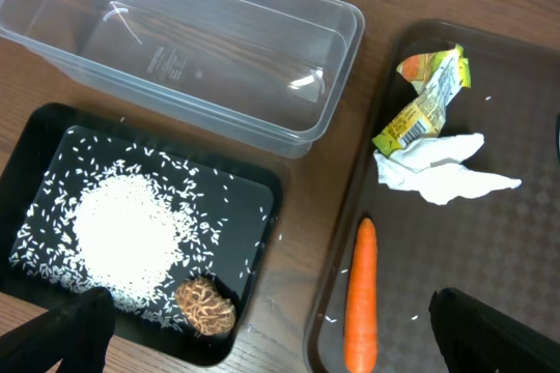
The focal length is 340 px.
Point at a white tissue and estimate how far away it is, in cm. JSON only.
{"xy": [421, 169], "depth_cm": 32.6}
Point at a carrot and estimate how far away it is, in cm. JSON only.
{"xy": [361, 343], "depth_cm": 29.9}
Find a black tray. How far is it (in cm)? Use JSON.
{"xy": [204, 351], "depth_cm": 32.1}
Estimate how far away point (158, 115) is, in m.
0.377
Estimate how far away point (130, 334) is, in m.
0.323
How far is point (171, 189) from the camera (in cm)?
35.8
